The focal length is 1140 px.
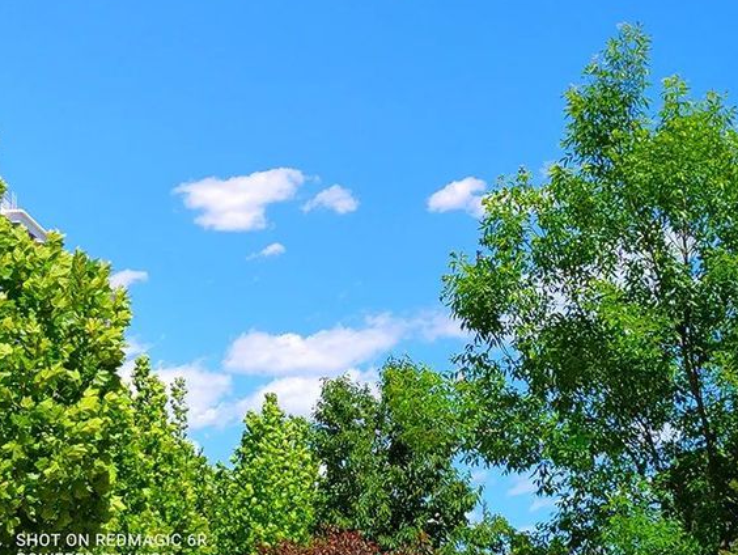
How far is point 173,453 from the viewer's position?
70.8 feet

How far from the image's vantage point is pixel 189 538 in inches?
847

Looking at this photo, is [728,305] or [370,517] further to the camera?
[370,517]

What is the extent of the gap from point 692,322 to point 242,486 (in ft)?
47.6

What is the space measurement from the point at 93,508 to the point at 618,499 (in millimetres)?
6685

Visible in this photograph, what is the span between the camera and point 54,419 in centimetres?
1135

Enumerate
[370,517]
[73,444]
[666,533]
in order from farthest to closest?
[370,517] → [666,533] → [73,444]

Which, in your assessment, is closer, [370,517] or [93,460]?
[93,460]

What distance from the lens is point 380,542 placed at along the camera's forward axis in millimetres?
29245

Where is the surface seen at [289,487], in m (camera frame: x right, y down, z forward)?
(-1.86, 4.94, 26.84)

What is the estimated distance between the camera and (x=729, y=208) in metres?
15.6

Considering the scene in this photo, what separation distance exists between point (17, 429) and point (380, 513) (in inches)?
754

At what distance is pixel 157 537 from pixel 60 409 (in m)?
9.07

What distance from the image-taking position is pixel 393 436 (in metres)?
31.0

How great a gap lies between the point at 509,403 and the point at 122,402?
6386mm

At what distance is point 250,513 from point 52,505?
1556 centimetres

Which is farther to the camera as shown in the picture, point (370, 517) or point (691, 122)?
point (370, 517)

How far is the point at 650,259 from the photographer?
15.9m

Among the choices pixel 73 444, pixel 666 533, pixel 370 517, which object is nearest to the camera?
pixel 73 444

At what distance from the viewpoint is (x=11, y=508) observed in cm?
1115

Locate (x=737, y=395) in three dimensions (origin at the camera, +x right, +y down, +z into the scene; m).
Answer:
(4.83, 1.55, 14.98)

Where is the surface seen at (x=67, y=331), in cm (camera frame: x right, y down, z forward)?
(-324, 58, 1223)

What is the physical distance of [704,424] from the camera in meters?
15.5
